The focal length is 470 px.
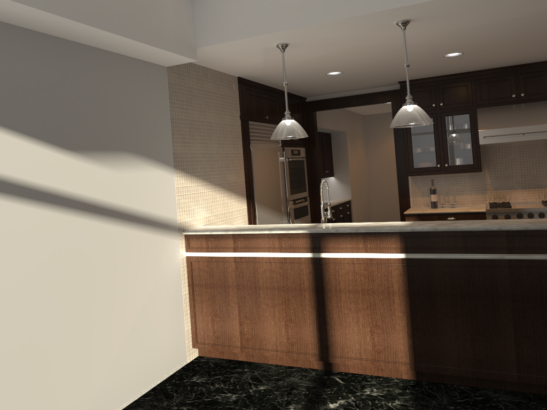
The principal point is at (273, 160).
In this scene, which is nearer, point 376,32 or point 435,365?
point 435,365

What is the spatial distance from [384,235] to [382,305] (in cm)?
50

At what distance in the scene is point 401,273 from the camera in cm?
329

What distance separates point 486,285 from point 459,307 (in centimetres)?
23

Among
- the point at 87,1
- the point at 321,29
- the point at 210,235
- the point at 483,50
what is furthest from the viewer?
the point at 483,50

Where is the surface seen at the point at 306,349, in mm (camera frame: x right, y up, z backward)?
(254, -1438, -3587)

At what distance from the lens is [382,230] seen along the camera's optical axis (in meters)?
3.32

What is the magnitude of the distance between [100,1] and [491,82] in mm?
4699

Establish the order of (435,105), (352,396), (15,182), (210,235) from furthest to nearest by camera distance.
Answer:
1. (435,105)
2. (210,235)
3. (352,396)
4. (15,182)

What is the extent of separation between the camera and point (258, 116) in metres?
5.52

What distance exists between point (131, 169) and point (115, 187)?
214mm

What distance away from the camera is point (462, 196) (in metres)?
6.19

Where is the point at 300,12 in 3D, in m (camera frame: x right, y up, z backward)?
(0.20, 1.09, -3.48)

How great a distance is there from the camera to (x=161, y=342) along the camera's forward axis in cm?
365

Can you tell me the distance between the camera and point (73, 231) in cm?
296

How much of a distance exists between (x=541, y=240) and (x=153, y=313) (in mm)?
2744

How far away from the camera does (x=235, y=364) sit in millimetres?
3836

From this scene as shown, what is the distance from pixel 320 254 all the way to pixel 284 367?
98 centimetres

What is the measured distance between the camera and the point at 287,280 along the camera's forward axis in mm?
3646

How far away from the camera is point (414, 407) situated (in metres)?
2.97

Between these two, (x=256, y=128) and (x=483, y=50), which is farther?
(x=256, y=128)

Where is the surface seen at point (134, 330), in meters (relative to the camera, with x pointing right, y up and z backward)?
(-1.00, -1.22, -3.39)

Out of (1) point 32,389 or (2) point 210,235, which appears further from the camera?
(2) point 210,235
